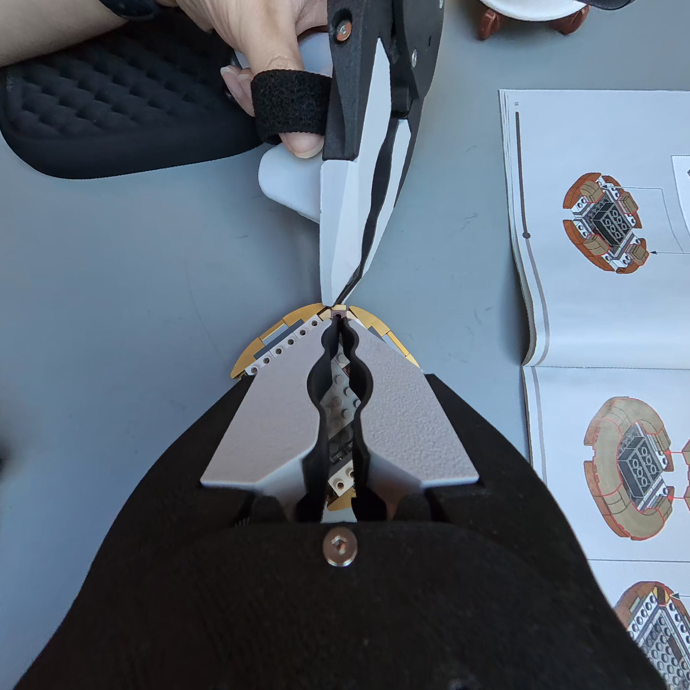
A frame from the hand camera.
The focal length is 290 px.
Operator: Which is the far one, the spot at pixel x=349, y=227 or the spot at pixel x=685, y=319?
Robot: The spot at pixel x=685, y=319.
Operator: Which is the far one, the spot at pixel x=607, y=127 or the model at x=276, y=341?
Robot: The spot at pixel x=607, y=127.
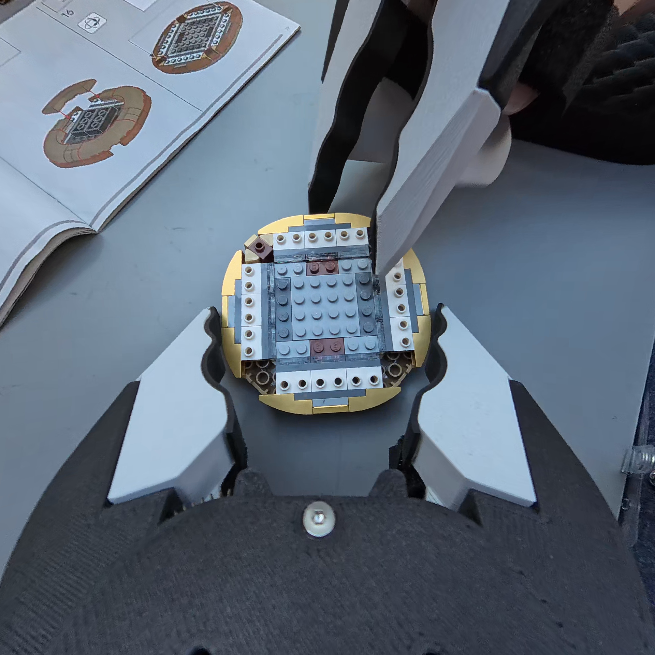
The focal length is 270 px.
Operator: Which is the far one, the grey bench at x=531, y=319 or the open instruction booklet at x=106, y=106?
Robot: The open instruction booklet.
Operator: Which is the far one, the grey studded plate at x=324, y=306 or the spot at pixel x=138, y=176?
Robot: The spot at pixel x=138, y=176.
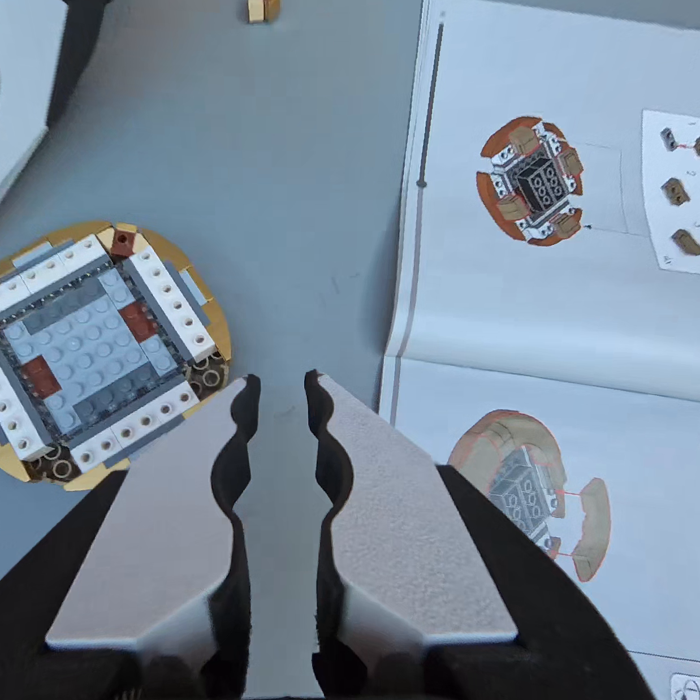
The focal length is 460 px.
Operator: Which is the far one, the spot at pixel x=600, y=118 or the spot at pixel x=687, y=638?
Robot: The spot at pixel x=600, y=118.
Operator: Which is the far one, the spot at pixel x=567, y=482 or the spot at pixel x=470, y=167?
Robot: The spot at pixel x=470, y=167.
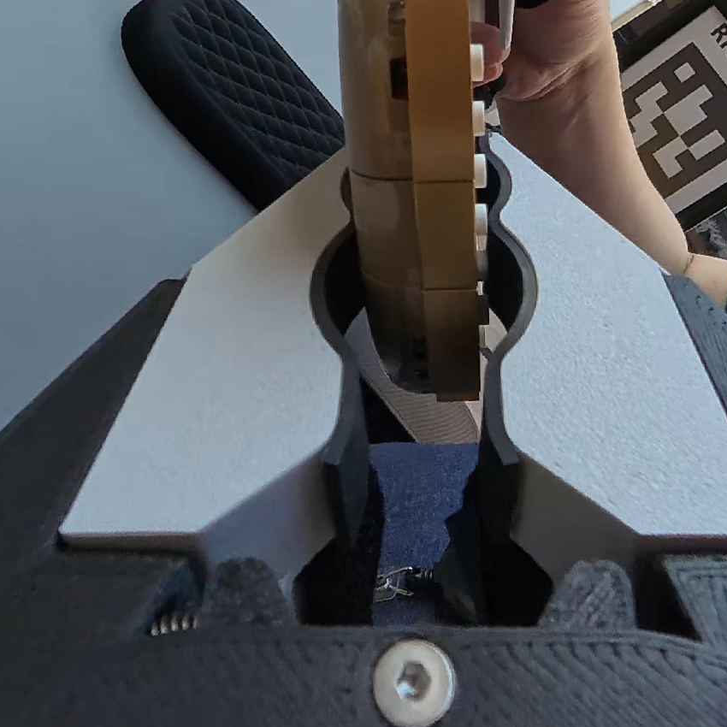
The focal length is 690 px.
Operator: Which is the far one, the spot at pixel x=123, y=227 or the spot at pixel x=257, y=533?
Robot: The spot at pixel x=123, y=227.
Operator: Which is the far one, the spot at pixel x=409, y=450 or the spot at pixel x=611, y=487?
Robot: The spot at pixel x=409, y=450.
